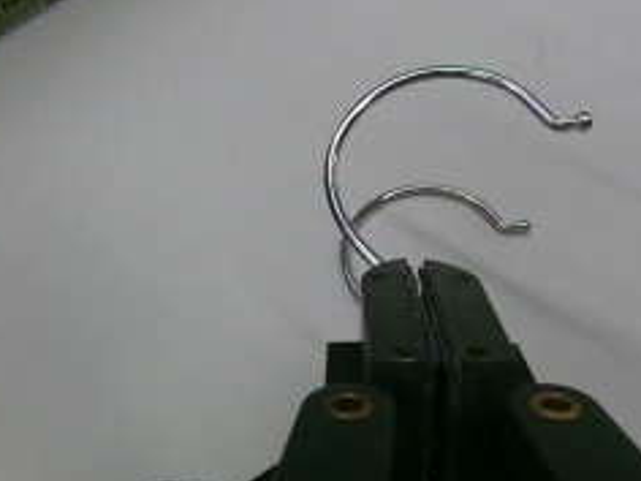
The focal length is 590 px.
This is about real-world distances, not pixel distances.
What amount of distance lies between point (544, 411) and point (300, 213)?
11.6cm

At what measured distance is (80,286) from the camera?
17.1 centimetres

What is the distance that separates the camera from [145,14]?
238mm

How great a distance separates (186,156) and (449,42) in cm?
10.0

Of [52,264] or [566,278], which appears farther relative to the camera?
[52,264]

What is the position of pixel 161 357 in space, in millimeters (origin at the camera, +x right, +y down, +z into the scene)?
(-41, 30, 155)

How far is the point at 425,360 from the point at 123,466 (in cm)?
9.4

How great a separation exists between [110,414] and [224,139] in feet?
0.302

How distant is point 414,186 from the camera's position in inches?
6.87

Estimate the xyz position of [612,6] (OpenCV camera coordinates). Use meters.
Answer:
(0.106, -0.085, 0.211)

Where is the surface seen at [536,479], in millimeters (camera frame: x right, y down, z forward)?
(23, 26, 60)

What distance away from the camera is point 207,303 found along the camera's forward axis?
0.532 feet

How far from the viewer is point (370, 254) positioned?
0.161m

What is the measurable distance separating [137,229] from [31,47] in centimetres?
10.4

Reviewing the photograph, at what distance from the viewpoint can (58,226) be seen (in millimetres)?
184

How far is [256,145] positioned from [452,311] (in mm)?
120

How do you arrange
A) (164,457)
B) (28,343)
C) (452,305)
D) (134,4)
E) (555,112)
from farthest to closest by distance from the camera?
1. (134,4)
2. (555,112)
3. (28,343)
4. (164,457)
5. (452,305)

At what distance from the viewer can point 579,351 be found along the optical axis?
0.141 meters

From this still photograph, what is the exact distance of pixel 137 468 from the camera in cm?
13.9

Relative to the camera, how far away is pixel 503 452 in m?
0.070

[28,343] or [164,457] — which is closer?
[164,457]

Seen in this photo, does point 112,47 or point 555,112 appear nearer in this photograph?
point 555,112

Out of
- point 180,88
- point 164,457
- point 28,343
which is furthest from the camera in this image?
point 180,88
